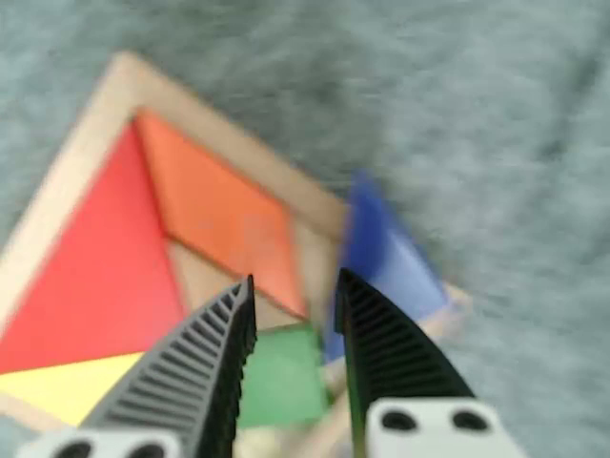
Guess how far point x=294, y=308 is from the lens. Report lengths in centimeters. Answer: 12.7 cm
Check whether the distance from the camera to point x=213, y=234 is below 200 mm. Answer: yes
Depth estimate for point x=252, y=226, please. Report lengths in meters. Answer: 0.117 m
